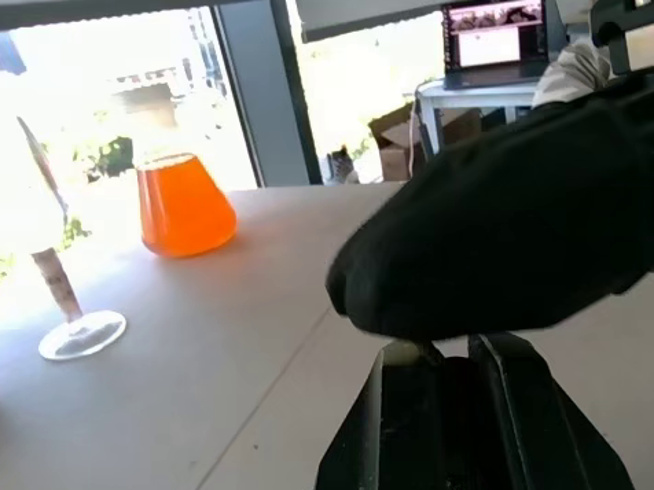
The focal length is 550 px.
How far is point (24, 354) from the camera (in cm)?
42.3
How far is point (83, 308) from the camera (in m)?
0.486
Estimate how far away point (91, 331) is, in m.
0.434
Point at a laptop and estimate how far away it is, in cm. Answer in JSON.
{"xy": [495, 33], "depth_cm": 143.1}
